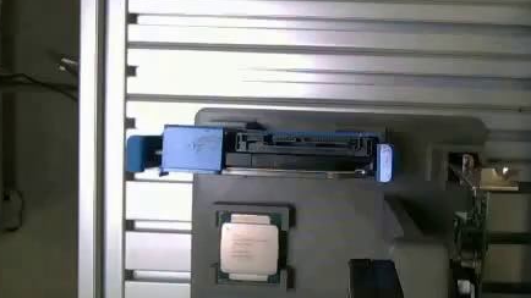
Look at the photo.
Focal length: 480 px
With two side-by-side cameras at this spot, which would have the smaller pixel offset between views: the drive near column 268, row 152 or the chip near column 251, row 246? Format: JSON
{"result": "the chip"}
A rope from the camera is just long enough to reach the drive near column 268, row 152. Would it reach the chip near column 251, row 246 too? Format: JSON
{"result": "no"}
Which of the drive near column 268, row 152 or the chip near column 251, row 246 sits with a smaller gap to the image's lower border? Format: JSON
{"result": "the chip"}
